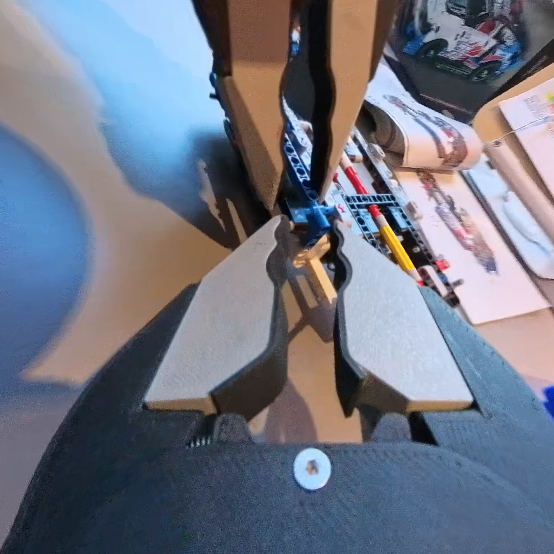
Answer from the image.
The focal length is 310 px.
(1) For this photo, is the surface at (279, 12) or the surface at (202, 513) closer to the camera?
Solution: Weighing the surface at (279, 12) against the surface at (202, 513) for camera distance, the nearer is the surface at (202, 513).
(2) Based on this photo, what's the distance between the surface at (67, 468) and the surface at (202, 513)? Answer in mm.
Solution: The surface at (67, 468) and the surface at (202, 513) sit about 27 mm from each other.
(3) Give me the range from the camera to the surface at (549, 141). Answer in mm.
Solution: The surface at (549, 141) sits 393 mm from the camera.
